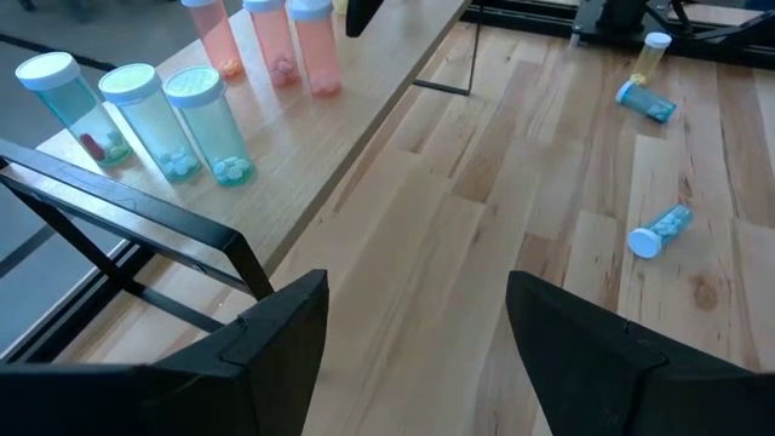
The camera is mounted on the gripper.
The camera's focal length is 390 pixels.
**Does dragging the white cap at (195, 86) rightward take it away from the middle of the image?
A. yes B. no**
B. no

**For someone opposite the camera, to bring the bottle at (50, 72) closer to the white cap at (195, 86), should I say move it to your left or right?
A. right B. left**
B. left

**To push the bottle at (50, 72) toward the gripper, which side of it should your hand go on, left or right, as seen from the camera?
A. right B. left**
B. left

